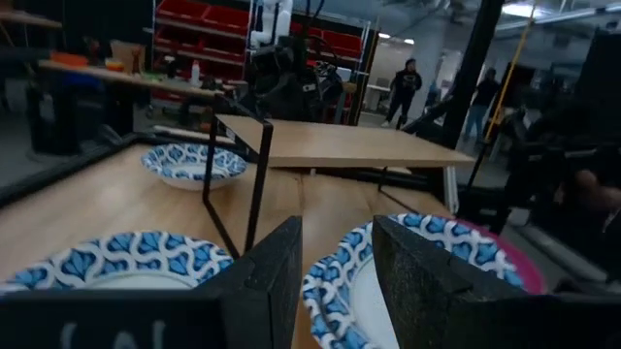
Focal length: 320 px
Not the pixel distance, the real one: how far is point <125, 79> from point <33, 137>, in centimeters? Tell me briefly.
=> Straight-line distance, point <125, 79> to point <33, 137>: 91.0 cm.
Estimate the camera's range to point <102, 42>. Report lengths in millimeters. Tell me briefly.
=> Point <102, 42> is at a depth of 2828 mm.
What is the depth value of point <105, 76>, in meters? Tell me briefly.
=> In camera coordinates, point <105, 76> has a depth of 2.554 m.
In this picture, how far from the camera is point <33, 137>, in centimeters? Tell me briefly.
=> The range from the camera to point <33, 137> is 256.7 cm.
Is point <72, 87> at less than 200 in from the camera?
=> yes
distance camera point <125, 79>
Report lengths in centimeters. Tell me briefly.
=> The distance between the lens and point <125, 79> is 254.7 cm.
